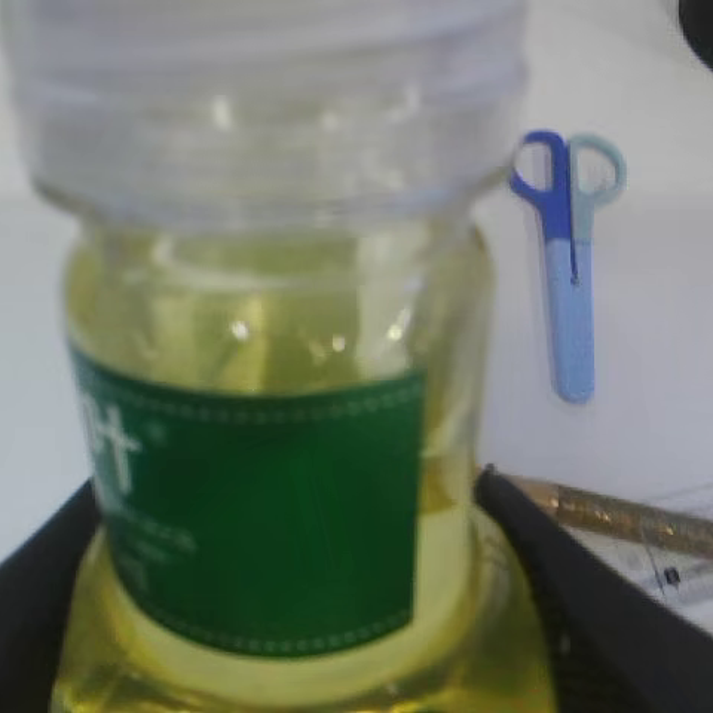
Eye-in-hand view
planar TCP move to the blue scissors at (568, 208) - 0.119 m to the right; 0.009 m up
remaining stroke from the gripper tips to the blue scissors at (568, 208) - 0.217 m
